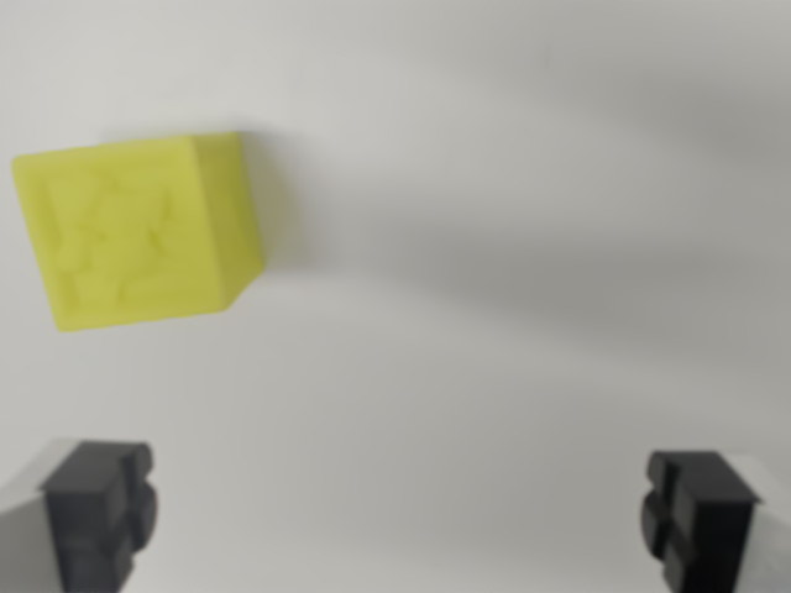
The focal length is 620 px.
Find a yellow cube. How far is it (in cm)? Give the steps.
Location: (143, 231)
Edges: (33, 245), (254, 216)
Size in pixels = sqrt((254 - 33)^2 + (245 - 216)^2) = 223 px
True size ≈ 7.1 cm
Distance = focal length * true size / size in pixels = 620 * 7.1 / 223 = 19.7 cm
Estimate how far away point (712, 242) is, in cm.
23.9
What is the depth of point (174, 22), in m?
0.220
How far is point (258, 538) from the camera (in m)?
0.275
